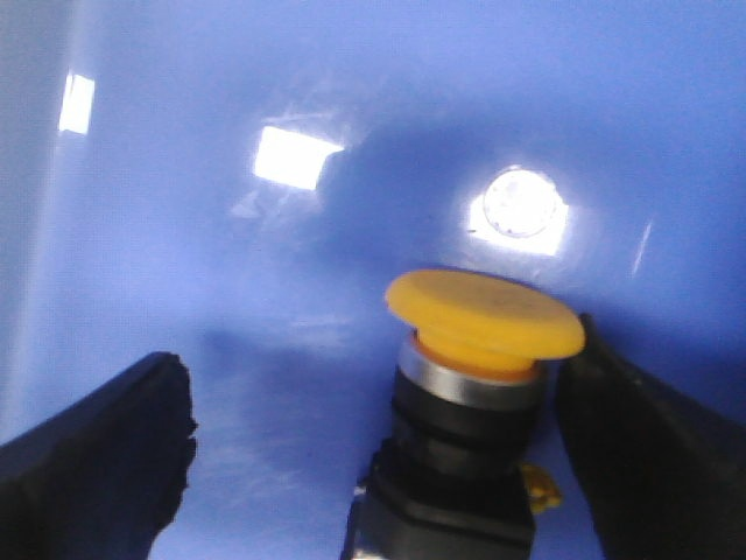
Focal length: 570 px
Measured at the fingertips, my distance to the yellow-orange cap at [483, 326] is 0.03 m.
